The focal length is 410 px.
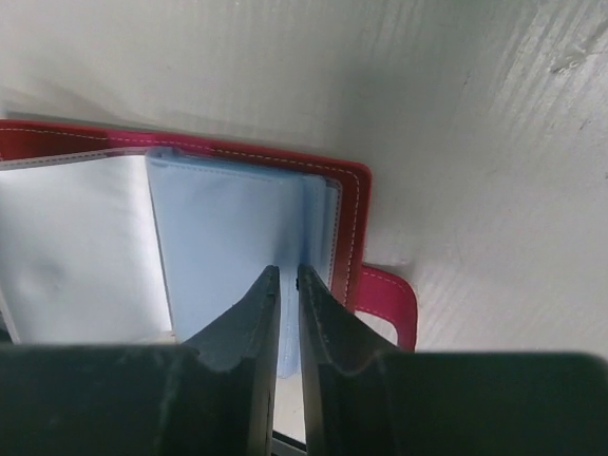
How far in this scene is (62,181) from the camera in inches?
5.92

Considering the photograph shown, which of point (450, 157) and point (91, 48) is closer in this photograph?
point (450, 157)

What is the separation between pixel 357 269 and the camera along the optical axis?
158 millimetres

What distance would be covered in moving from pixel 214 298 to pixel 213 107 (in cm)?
8.0

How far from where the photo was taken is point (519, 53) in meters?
0.11

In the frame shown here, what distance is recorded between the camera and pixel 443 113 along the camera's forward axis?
12.3cm

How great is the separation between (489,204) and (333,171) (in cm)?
5.1

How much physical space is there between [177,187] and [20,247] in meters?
0.06

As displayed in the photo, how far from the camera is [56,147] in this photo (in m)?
0.17

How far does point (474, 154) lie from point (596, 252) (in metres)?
0.05

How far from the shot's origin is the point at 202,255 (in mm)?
167

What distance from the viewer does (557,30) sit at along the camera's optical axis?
10.6 centimetres

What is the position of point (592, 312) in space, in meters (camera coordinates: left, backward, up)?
(-0.098, -0.142, -0.029)

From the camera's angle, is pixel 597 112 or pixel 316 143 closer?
pixel 597 112

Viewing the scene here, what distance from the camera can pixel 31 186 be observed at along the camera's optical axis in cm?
14.5

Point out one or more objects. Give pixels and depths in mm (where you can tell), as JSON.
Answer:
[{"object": "blue pocket", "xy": [219, 230], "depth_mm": 159}, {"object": "clear pocket leaf", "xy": [60, 240]}, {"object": "thin pale credit card", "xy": [289, 329], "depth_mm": 175}]

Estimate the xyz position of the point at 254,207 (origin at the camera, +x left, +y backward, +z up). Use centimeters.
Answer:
(1.8, -15.1, 0.8)

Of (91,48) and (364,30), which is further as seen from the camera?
(91,48)
